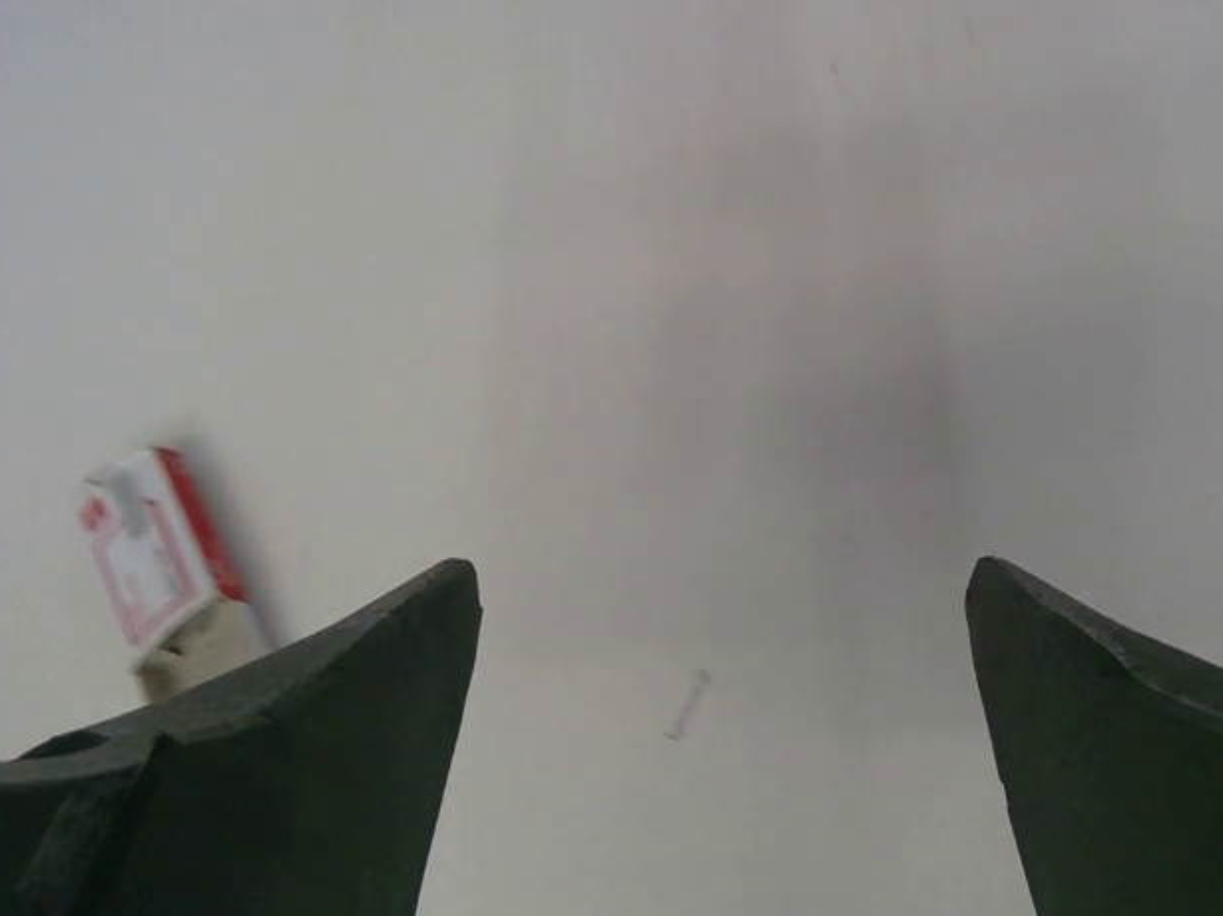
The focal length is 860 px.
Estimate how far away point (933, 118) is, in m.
0.288
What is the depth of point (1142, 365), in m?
0.243
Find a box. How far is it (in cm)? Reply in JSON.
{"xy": [160, 556], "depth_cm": 26.4}
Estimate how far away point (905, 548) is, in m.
0.237
